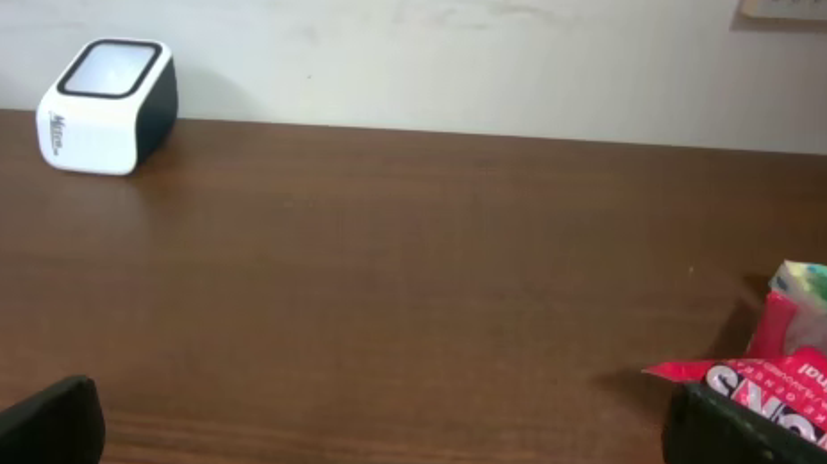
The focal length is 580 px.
- approach-axis distance from the jaw tips to the red packet seen at (824, 395): 0.13 metres
- the red packet seen at (824, 395) L/R of the fingertips: Right
